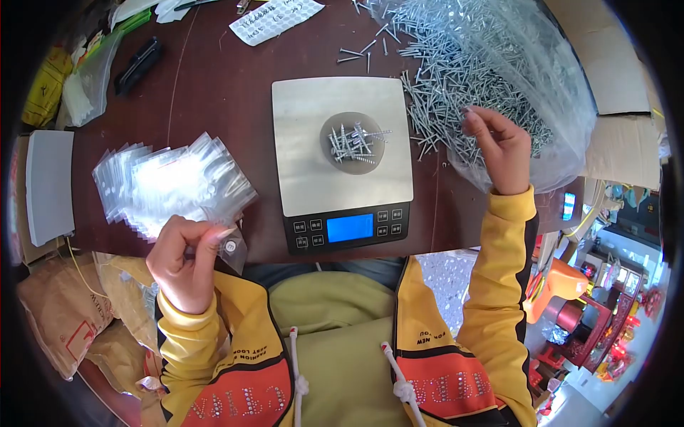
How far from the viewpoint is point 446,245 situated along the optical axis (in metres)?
0.34

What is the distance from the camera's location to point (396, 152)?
0.836 feet

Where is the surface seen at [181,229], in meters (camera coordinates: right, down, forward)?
(-0.125, 0.014, 0.137)

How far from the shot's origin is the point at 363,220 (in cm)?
28.0

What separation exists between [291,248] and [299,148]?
0.416ft

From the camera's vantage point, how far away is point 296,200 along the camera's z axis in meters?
0.25

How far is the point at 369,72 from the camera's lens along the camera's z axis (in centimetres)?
26.1

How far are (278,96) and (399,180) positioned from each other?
175mm

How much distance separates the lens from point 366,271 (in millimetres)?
353

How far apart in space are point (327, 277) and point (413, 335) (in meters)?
0.15

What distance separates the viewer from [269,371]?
169 mm

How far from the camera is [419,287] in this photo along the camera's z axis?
1.087 ft

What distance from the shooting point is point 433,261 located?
94.8 cm

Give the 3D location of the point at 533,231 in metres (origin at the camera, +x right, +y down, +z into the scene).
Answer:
(0.240, 0.024, 0.196)

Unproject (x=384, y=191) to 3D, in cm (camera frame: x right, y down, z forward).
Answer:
(5.1, -2.5, 26.2)

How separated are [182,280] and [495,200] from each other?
335 mm

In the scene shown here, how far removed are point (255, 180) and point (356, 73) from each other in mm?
201

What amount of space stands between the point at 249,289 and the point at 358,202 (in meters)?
0.22
